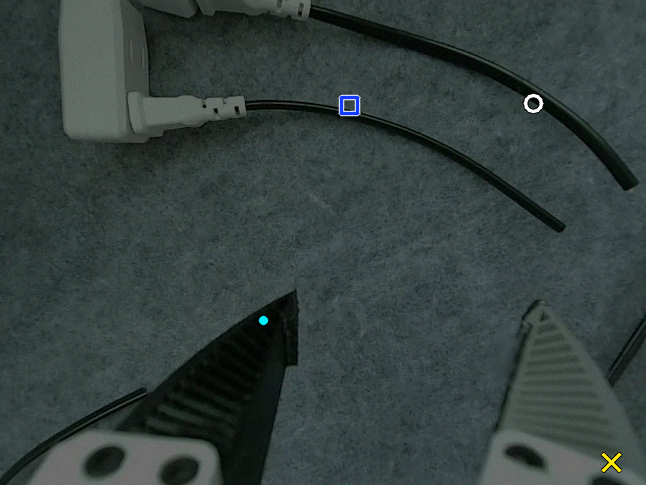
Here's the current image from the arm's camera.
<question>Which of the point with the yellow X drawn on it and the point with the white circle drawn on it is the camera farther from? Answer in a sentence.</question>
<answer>Of the point with the yellow X drawn on it and the point with the white circle drawn on it, the one sitting further away is the point with the white circle drawn on it.</answer>
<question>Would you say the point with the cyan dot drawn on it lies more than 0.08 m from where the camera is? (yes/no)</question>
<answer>Yes</answer>
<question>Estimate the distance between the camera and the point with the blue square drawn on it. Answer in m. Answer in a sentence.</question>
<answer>Judging by eye, the point with the blue square drawn on it is 0.175 m from the camera.</answer>
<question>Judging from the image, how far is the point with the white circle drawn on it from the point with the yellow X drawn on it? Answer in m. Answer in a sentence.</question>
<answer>Straight-line distance, the point with the white circle drawn on it to the point with the yellow X drawn on it: 0.136 m.</answer>
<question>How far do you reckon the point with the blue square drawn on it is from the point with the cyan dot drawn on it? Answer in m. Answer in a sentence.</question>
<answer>Going straight from the point with the blue square drawn on it to the point with the cyan dot drawn on it covers 0.096 m.</answer>
